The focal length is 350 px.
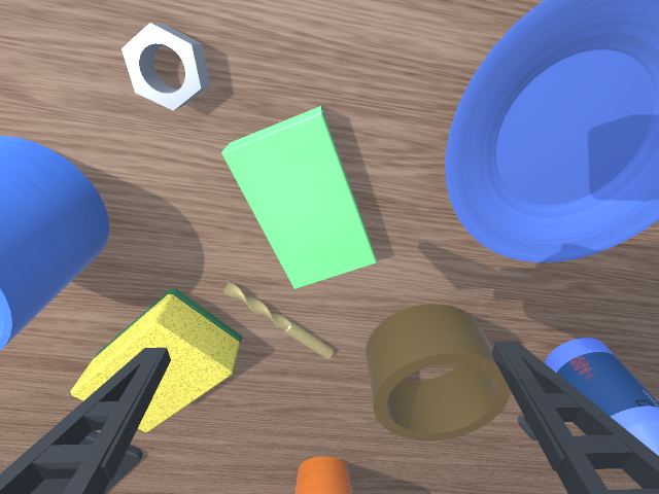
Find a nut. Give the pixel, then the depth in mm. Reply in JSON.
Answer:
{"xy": [146, 71], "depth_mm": 172}

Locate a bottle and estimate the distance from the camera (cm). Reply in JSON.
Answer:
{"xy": [609, 386], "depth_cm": 24.9}

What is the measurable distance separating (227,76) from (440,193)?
0.455 ft

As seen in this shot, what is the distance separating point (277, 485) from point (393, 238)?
1.073ft

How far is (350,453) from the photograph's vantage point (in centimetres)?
36.2

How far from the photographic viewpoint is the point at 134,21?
0.170 metres

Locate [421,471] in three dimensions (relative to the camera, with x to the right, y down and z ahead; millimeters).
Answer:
(100, 244, 384)

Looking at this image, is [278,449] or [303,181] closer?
[303,181]

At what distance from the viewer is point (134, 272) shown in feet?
0.798

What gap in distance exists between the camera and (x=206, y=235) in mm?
230

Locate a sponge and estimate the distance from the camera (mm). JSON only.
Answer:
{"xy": [187, 345], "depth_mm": 229}

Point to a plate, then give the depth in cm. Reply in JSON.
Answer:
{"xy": [561, 133], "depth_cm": 19.8}

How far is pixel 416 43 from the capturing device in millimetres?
178

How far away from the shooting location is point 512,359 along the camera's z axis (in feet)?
0.269

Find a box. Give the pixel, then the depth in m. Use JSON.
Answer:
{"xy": [302, 198], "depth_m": 0.195}

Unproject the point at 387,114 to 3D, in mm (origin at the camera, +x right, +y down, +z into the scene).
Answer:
(32, -73, 195)

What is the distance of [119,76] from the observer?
7.17 inches

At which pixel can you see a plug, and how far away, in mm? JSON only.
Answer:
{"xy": [526, 427], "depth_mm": 331}

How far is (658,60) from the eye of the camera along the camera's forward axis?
17.8 cm

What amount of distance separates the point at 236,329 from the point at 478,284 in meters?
0.184

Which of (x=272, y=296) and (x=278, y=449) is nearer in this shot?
(x=272, y=296)

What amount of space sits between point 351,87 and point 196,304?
180mm
